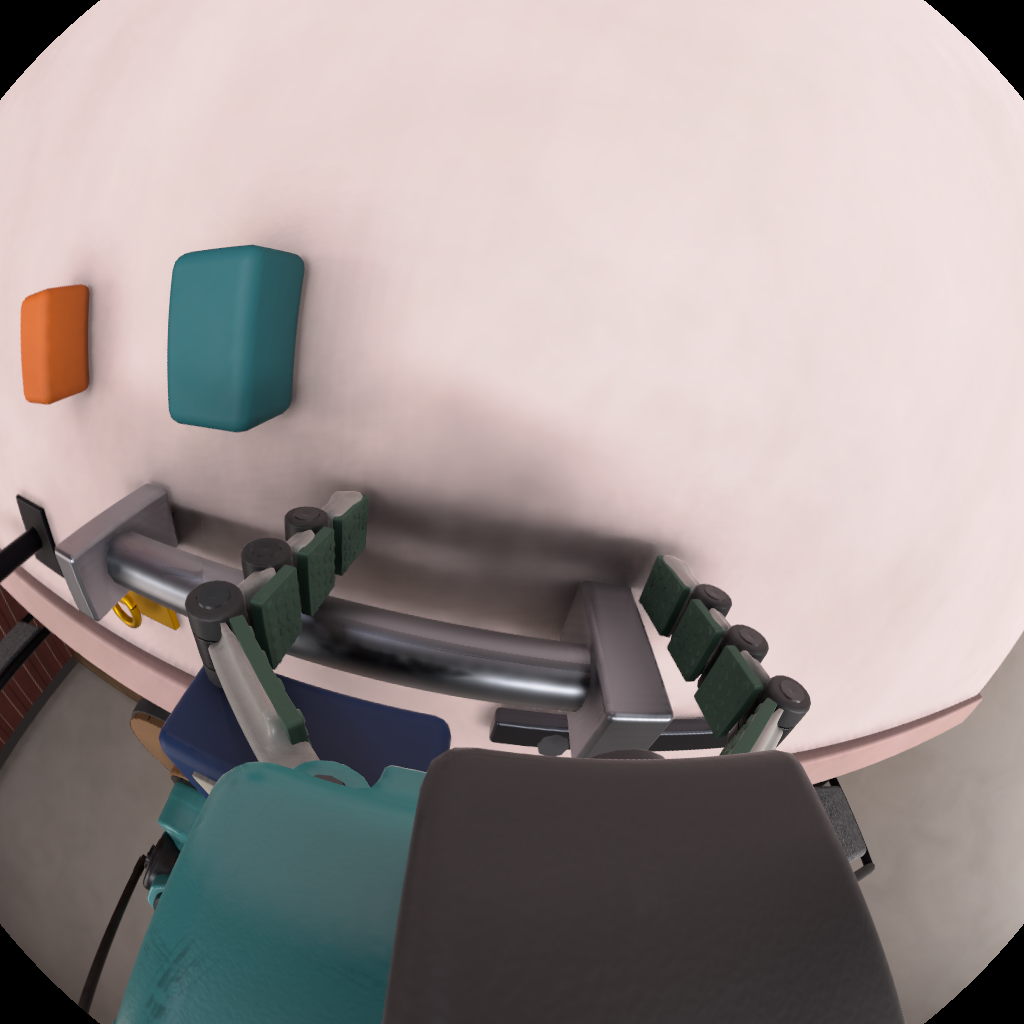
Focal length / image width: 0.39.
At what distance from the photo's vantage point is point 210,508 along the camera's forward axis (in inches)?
5.99

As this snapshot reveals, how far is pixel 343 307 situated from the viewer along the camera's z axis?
0.116 metres

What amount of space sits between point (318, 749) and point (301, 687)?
0.73 inches

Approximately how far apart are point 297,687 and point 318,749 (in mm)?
19

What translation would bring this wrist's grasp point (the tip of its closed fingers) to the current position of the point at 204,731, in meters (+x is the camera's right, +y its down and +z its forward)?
(-0.071, 0.034, -0.088)

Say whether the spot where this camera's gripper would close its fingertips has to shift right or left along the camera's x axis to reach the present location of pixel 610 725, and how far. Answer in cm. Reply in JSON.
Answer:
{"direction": "right", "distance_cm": 2.7}

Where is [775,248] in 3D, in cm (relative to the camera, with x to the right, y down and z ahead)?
(9.7, -9.7, 10.0)

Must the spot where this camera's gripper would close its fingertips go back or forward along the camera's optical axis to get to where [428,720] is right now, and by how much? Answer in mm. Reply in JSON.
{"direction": "back", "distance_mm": 65}

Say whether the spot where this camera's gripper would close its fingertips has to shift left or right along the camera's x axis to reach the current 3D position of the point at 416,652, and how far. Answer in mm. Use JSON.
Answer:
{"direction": "left", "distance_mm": 32}

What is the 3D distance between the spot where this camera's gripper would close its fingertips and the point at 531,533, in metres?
0.010

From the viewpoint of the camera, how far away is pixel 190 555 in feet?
0.400

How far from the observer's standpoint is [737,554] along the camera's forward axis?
15.7 cm

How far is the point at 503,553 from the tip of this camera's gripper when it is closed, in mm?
11

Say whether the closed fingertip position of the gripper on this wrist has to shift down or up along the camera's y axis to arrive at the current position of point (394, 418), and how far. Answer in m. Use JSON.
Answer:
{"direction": "up", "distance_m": 0.048}

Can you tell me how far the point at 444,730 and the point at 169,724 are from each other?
0.068 metres

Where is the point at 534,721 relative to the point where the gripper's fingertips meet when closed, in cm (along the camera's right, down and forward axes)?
(1.1, 10.0, 4.8)

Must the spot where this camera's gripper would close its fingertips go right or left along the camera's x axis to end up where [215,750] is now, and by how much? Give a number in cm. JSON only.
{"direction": "left", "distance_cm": 6.6}

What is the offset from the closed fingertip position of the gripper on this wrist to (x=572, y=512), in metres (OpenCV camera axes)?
(0.021, -0.015, 0.001)

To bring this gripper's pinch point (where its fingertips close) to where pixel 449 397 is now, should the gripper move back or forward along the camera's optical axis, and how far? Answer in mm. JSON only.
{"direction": "back", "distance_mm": 18}

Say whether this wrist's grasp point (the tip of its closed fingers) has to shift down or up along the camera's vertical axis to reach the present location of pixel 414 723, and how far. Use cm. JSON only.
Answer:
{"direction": "down", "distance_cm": 3.5}
